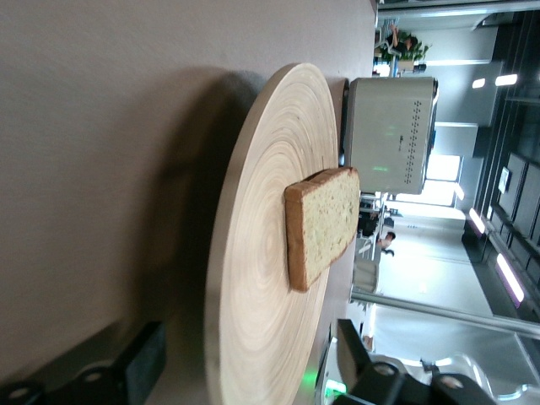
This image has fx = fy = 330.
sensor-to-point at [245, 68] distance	24 cm
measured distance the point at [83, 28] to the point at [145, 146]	5 cm
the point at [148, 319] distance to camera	16 cm
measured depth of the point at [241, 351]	20 cm
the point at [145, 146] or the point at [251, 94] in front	the point at [145, 146]
